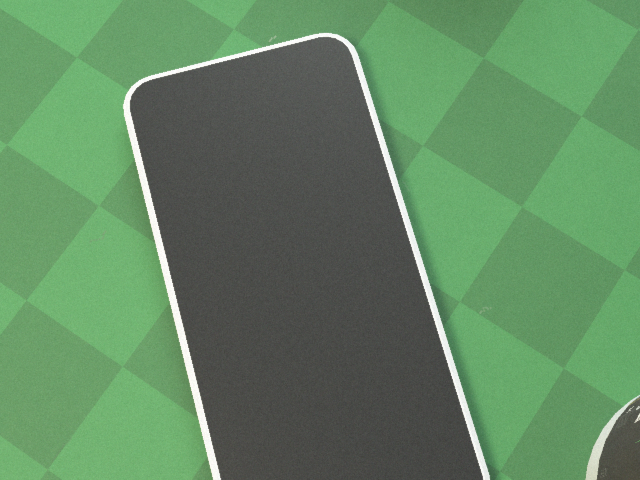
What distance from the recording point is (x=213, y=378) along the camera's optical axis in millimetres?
321

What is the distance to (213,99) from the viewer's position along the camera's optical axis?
1.133 ft

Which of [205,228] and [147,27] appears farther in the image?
[147,27]

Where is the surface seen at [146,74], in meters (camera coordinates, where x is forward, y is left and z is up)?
(0.357, 0.053, 0.051)

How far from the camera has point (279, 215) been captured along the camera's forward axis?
0.335m

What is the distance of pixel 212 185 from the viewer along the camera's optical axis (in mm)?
338

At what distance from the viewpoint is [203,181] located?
1.109 ft

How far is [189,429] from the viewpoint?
326 mm

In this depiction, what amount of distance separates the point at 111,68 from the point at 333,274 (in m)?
0.096

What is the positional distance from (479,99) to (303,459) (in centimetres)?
12.1

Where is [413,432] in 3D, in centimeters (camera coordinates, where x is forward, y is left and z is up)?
(31.7, -2.5, -5.2)

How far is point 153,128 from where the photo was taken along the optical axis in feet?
1.125

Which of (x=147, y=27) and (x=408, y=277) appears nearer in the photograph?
(x=408, y=277)

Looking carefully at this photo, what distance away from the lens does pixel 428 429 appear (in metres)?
0.317

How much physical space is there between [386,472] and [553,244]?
0.275ft

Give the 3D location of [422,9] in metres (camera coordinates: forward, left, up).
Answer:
(0.363, -0.032, 0.072)

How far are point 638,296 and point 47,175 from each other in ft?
0.581

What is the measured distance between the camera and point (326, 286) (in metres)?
0.329

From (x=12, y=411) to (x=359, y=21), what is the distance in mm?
156

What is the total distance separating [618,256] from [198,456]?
13.4cm
